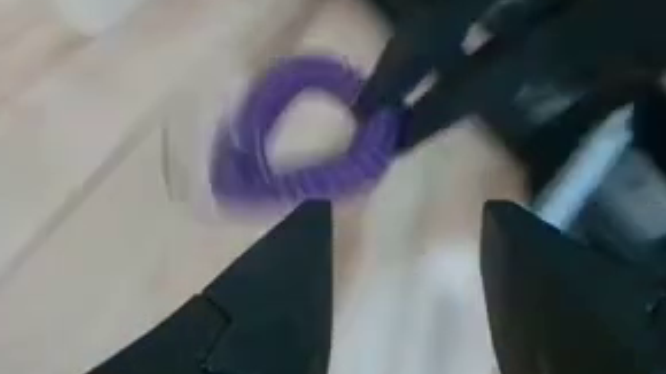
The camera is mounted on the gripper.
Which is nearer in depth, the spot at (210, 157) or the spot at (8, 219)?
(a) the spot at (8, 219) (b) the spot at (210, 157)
(a)
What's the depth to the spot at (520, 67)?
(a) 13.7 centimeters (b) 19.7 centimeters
(b)
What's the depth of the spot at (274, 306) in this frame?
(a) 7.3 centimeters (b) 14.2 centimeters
(a)
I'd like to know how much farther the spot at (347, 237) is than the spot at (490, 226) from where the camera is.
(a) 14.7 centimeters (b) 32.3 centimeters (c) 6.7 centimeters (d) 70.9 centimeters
(b)
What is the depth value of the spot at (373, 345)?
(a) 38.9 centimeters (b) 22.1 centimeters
(a)
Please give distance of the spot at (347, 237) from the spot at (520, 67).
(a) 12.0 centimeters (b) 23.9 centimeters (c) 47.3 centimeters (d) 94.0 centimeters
(b)
